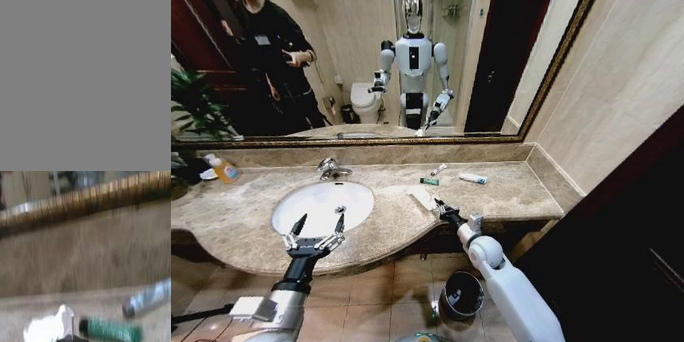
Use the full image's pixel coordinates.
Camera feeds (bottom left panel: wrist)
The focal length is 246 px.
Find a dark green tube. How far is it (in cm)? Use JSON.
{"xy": [111, 331], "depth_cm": 38.9}
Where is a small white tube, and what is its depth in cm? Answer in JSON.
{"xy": [151, 297], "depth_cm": 44.3}
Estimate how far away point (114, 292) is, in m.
0.538
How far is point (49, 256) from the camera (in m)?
0.594
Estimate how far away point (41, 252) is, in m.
0.602
